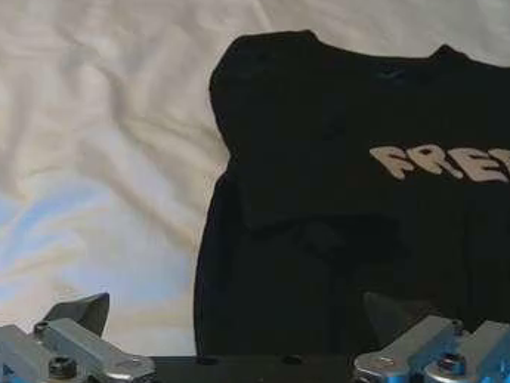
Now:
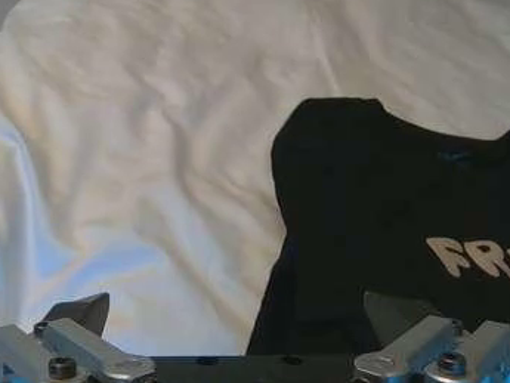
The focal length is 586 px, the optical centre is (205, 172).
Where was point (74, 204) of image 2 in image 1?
[15, 159]
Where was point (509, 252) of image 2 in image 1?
[450, 152]
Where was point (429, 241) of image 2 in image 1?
[372, 151]
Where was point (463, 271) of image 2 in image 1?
[407, 173]
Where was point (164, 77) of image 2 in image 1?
[96, 34]
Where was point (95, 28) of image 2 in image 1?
out of view
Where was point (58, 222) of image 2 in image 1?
out of view
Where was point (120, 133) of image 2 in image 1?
[55, 89]
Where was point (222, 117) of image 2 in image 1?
[158, 64]
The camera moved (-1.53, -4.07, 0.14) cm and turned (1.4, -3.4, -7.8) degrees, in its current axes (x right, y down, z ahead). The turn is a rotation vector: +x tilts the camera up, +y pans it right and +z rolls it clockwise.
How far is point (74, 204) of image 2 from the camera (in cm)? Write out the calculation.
In image 1: (15, 159)
Lens distortion: small
Without the rotation = (15, 159) rotated by (-1.4, 3.4, 7.8) degrees = (55, 151)
Shift in y = 151 − 204 = -53 px
Pixels from centre = 151 − 172 = -21 px
Depth = (focal length × move down − pixels from centre × move ahead) ÷ shift = (586 × (-4.07) − (-21) × 0.14) ÷ (-53) = (-2385.02 − (-2.94)) ÷ (-53) = -2382.08 ÷ (-53) = 44.9 cm
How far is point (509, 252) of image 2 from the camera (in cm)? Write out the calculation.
In image 1: (450, 152)
Lens distortion: small
Without the rotation = (450, 152) rotated by (-1.4, 3.4, 7.8) degrees = (491, 203)
Shift in y = 203 − 252 = -49 px
Pixels from centre = 203 − 172 = 31 px
Depth = (focal length × move down − pixels from centre × move ahead) ÷ shift = (586 × (-4.07) − 31 × 0.14) ÷ (-49) = (-2385.02 − 4.34) ÷ (-49) = -2389.36 ÷ (-49) = 48.8 cm
